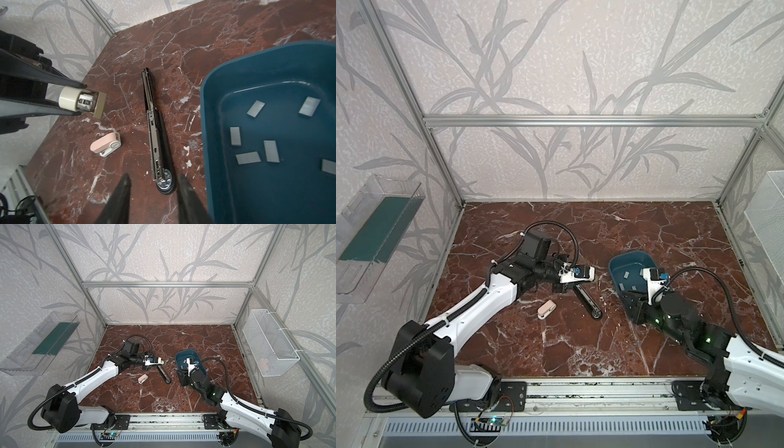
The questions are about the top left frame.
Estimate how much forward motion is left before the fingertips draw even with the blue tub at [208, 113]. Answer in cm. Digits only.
12.1
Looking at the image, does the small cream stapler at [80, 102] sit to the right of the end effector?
No.
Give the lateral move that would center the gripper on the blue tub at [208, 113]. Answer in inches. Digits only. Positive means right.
3.5
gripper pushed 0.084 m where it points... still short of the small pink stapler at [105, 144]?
Yes.
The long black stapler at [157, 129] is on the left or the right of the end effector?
right
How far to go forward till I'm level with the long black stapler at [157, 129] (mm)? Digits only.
164
